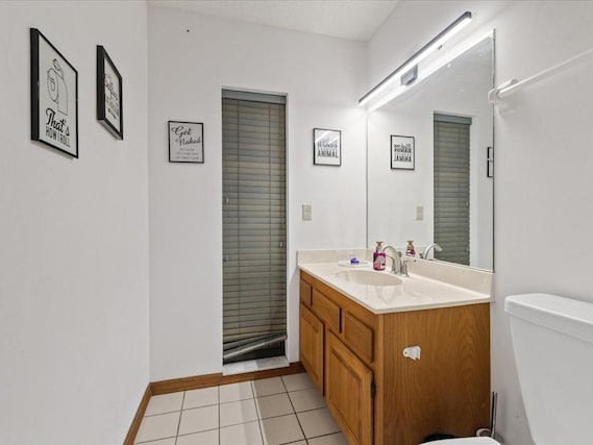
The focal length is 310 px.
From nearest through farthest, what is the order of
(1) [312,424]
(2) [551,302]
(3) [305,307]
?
1. (2) [551,302]
2. (1) [312,424]
3. (3) [305,307]

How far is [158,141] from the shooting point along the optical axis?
203cm

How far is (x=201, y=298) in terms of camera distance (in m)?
2.12

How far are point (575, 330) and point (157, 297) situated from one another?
2069mm

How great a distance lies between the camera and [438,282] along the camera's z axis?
5.28 feet

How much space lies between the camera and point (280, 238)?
234cm

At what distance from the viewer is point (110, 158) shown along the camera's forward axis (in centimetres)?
133

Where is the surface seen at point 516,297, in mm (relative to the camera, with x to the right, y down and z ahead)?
(737, 251, 1016)

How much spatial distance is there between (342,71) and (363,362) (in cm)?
204

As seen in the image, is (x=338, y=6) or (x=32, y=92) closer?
(x=32, y=92)

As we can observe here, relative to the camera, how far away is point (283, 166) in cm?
233

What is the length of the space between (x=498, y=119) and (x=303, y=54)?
4.91 ft

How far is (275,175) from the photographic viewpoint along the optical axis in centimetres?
232

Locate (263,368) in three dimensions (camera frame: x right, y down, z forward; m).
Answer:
(-0.24, 1.04, 2.22)

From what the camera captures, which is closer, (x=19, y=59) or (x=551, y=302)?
(x=19, y=59)

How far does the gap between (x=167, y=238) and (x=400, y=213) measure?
1551 millimetres

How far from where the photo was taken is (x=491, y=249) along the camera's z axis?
1.33 meters

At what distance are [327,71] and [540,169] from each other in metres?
1.67

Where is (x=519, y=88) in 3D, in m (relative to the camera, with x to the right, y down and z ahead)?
(0.83, -0.50, 1.13)

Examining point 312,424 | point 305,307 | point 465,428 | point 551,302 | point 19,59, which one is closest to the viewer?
point 19,59

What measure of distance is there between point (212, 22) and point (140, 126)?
2.95 ft

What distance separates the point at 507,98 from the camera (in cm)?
122

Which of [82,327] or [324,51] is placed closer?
[82,327]
